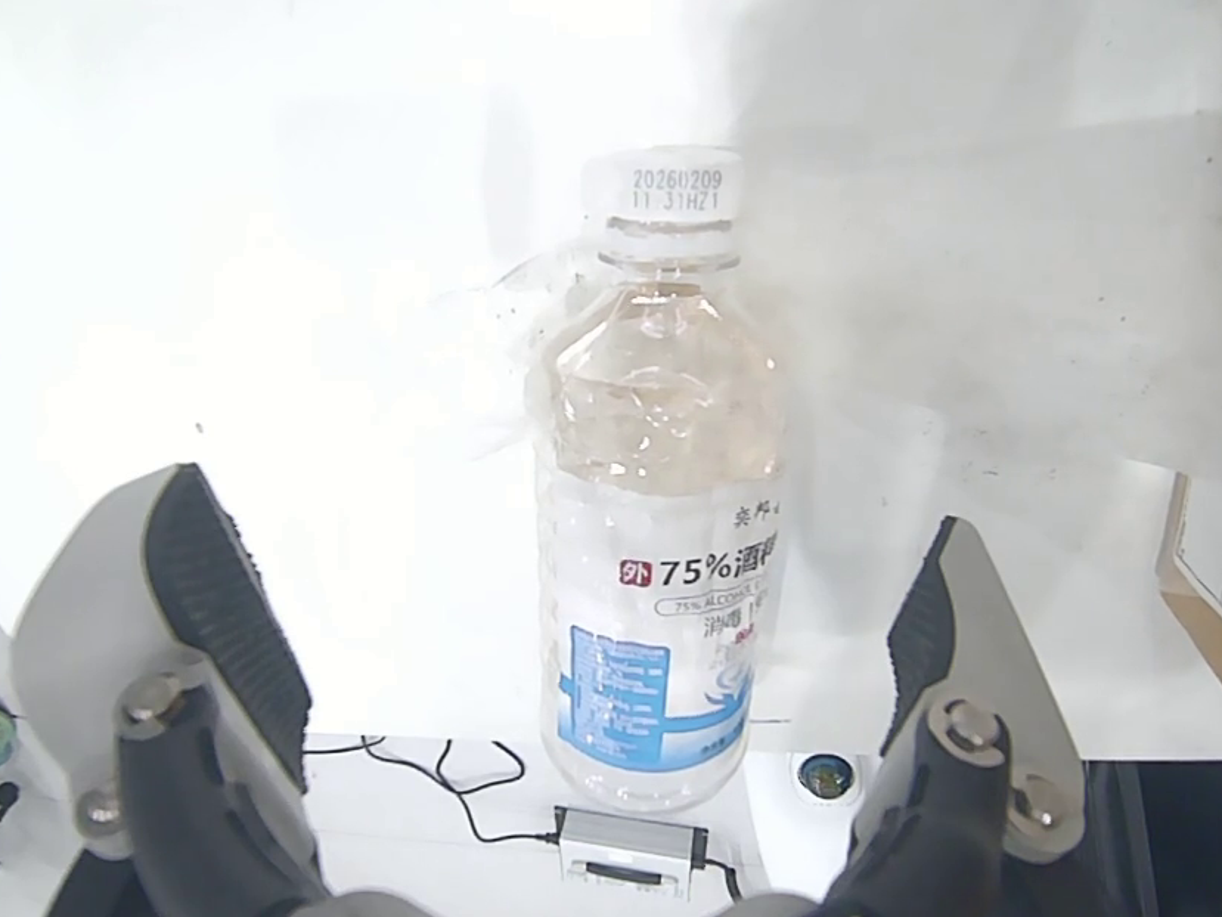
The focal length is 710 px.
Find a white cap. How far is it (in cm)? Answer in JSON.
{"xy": [679, 183], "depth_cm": 17.4}
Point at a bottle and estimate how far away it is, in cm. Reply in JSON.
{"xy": [658, 411], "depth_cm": 18.2}
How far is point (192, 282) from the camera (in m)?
0.218
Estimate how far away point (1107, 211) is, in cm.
15.9
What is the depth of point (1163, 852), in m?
0.672
